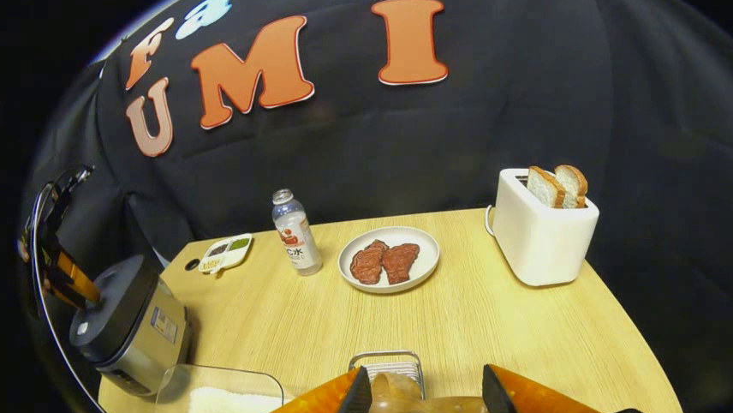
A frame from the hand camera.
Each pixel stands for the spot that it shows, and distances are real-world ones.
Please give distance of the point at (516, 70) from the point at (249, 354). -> 877mm
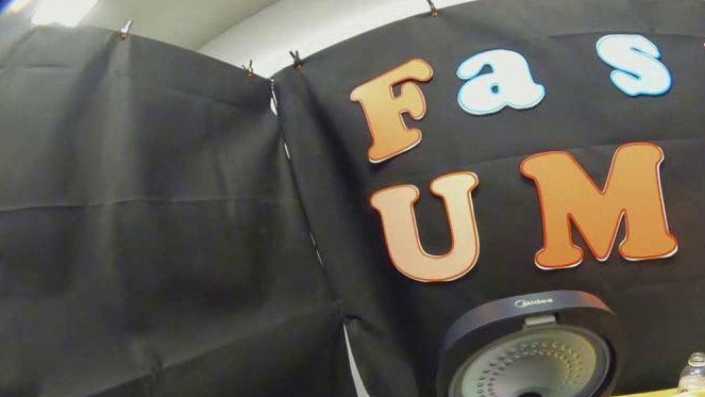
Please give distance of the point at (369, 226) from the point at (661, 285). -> 891mm
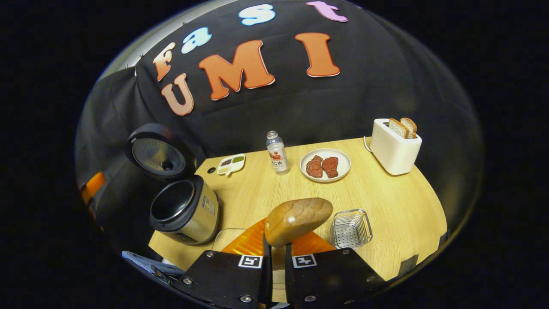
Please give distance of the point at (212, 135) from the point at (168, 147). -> 537mm
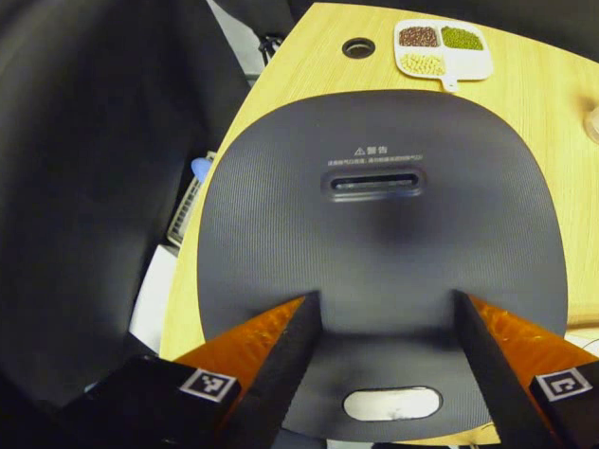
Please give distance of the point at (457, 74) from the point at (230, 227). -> 419mm
